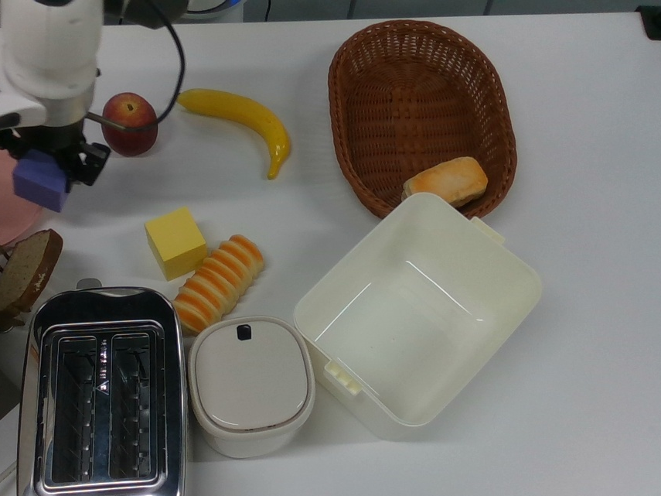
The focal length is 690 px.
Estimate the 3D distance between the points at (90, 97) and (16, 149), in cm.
16.2
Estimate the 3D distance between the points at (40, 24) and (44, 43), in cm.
2.0
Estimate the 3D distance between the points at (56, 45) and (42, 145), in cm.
17.1
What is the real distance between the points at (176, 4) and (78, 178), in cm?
26.4
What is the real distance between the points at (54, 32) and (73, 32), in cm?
1.6
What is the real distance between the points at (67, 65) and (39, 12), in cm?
6.1
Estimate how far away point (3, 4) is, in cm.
56.2
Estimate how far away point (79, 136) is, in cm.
74.8
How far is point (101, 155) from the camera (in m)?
0.78
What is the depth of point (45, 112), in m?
0.66
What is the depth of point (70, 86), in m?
0.64
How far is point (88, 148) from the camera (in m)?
0.78
